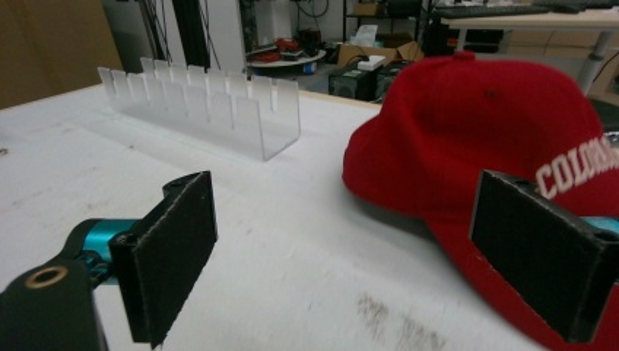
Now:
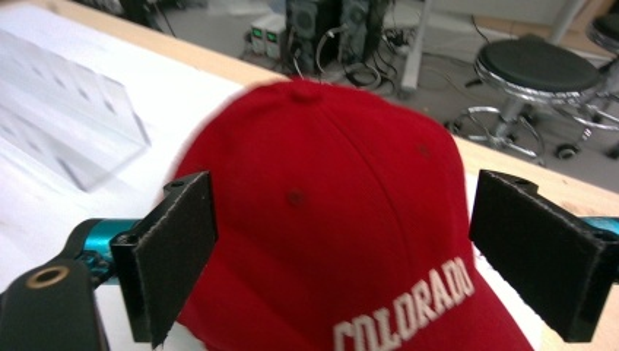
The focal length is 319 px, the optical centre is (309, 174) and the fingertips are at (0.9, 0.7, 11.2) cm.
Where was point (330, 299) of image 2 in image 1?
[528, 154]
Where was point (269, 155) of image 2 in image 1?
[460, 79]
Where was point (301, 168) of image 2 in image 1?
[488, 81]
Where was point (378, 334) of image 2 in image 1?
[572, 169]
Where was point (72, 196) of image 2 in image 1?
[255, 164]
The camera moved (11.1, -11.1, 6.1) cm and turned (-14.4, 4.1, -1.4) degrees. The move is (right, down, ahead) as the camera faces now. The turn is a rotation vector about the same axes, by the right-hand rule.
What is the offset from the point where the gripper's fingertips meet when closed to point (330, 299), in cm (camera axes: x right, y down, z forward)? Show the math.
In image 1: (528, 154)
Lens distortion: small
With the camera's turn undone = (528, 154) rotated by (14.4, -4.1, 1.4) degrees = (506, 79)
Shift in y = 79 − 299 = -220 px
Pixels from centre = 79 − 174 = -95 px
Depth = (focal length × move down − pixels from centre × move ahead) / shift = (319 × (-11.1) − (-95) × 6.1) / (-220) = (-3540.9 − (-579.5)) / (-220) = -2961.4 / (-220) = 13.5 cm
Right of the camera = (x − centre x) × depth / focal length = (330 − 309) × 13.5 / 319 = 0.9 cm
Down from the camera = (y − centre y) × depth / focal length = (299 − 174) × 13.5 / 319 = 5.3 cm
From the fingertips = (right, down, depth) − fingertips = (0.9, 5.3, 13.5) − (0.9, 0.7, 11.2) = (0.0, 4.6, 2.3) cm
Would closing now pinch that exact spot? no
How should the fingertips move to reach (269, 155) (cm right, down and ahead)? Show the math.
In image 1: (460, 79)
Lens distortion: small
With the camera's turn undone = (460, 79) rotated by (14.4, -4.1, 1.4) degrees = (451, -9)
Shift in x = 451 − 269 = 182 px
Pixels from centre = 451 − 309 = 142 px
Depth = (focal length × move right − pixels from centre × move ahead) / shift = (319 × 11.1 − 142 × 6.1) / 182 = (3540.9 − 866.2) / 182 = 2674.7 / 182 = 14.7 cm
Right of the camera = (x − centre x) × depth / focal length = (269 − 309) × 14.7 / 319 = -1.8 cm
Down from the camera = (y − centre y) × depth / focal length = (155 − 174) × 14.7 / 319 = -0.9 cm
From the fingertips = (right, down, depth) − fingertips = (-1.8, -0.9, 14.7) − (0.9, 0.7, 11.2) = (-2.7, -1.6, 3.5) cm
Would closing now pinch that exact spot? no
